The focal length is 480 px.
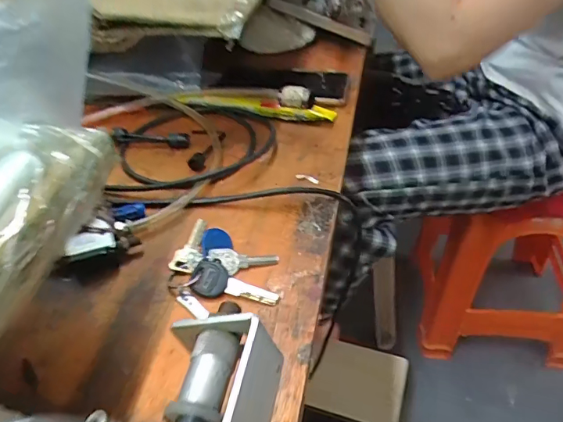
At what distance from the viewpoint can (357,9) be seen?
0.708 m

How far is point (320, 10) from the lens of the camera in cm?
70.8

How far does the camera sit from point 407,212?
684 mm

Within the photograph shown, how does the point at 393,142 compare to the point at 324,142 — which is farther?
the point at 393,142

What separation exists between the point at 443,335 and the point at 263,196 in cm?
81.9

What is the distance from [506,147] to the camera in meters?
0.684

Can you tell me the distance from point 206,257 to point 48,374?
0.444 feet

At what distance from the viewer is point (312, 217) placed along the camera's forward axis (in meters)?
0.426

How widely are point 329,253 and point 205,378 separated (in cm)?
18.5

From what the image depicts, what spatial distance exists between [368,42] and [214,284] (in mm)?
487

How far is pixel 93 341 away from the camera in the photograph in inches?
13.25

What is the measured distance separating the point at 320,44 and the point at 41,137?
51.1 cm

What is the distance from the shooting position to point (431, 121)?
69.7cm

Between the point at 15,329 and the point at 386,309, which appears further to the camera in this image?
the point at 386,309

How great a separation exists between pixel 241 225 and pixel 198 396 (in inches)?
7.96

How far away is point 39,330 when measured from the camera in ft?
1.128

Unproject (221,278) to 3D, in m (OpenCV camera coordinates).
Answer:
(-0.045, 0.051, 0.364)

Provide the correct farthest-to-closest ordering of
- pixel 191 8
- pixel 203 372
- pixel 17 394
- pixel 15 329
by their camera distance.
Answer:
1. pixel 191 8
2. pixel 15 329
3. pixel 17 394
4. pixel 203 372

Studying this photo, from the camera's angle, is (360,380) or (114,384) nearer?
(114,384)

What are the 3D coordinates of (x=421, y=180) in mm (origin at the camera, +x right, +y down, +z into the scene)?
(188, -41, 645)

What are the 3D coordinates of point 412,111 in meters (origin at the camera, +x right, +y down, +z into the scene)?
(0.252, -0.192, 0.924)

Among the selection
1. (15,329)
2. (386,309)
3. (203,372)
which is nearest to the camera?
(203,372)

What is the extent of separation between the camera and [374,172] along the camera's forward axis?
0.616 metres
